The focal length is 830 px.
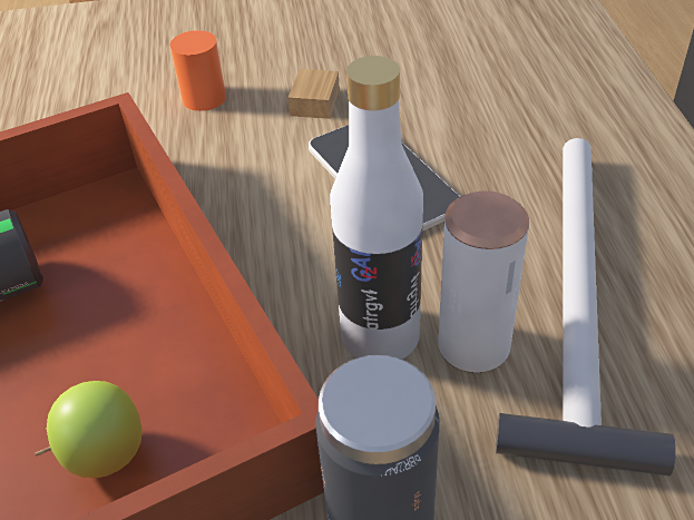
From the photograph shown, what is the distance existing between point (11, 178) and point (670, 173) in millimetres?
586

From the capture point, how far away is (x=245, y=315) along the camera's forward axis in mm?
547

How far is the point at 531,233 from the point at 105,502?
396 millimetres

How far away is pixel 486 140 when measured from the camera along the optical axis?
78.9 centimetres

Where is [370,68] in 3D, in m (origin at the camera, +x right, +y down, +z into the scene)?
(0.013, -0.108, 0.466)

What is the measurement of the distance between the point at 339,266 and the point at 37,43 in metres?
0.589

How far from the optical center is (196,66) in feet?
2.654

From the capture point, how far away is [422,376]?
1.416ft

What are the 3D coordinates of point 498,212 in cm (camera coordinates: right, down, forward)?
(9.6, -3.0, 52.0)

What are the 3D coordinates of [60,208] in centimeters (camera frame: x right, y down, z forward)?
(-25.7, -4.6, 74.3)

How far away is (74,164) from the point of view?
746 mm

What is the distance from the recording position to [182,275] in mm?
677

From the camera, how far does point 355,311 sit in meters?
0.573

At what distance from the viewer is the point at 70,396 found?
1.710 ft

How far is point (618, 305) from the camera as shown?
0.636 metres
